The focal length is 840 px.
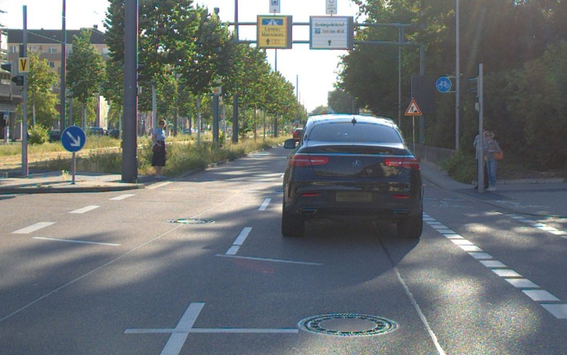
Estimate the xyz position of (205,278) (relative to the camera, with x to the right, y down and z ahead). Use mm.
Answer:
(-780, 967, 8602)

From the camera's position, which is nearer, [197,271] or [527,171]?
[197,271]

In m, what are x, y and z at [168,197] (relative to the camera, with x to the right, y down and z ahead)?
(-2.54, 0.41, 18.85)

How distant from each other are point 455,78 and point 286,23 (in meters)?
10.2

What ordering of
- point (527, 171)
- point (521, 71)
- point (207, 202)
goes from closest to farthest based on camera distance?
point (207, 202) < point (527, 171) < point (521, 71)

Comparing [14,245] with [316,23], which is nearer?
[14,245]

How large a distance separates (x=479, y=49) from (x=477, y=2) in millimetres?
2622

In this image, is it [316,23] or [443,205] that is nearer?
[443,205]

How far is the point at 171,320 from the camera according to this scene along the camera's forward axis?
22.4 feet

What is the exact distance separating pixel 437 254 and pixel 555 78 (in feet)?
61.2

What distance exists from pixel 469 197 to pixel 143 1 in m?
13.1

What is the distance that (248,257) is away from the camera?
10032 mm

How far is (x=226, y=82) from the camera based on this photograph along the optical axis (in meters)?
48.9

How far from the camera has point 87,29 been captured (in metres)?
60.0

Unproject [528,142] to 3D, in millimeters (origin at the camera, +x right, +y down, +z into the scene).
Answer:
(8142, -1105, 27474)

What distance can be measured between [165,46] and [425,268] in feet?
68.3

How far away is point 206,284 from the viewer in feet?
27.0

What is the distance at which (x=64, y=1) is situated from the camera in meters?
55.0

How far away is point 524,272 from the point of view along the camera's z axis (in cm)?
910

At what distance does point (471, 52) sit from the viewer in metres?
34.0

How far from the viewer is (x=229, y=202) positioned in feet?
58.7

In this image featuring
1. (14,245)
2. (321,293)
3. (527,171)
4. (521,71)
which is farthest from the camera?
(521,71)

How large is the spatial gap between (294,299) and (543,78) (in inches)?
897
